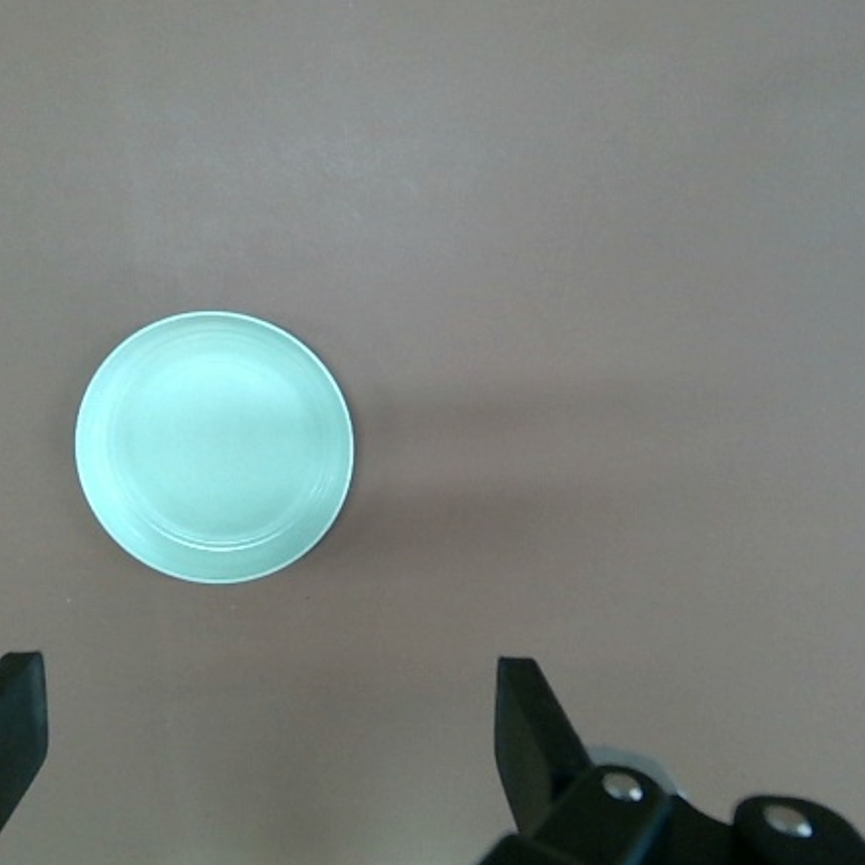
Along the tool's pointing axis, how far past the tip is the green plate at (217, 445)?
403 mm
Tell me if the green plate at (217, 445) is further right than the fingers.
no
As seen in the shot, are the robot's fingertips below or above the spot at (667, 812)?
above
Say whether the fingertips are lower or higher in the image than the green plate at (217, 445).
lower
